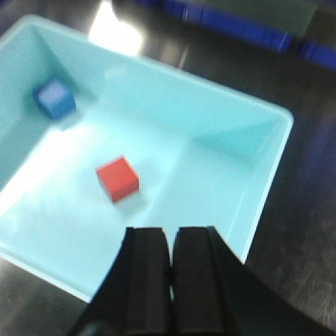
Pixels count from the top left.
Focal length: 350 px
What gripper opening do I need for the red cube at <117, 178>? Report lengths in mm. 38 mm
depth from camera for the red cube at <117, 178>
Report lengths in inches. 14.9 in
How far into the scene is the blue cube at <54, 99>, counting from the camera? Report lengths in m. 0.430 m
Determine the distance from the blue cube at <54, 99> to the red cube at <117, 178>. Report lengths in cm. 13.8 cm
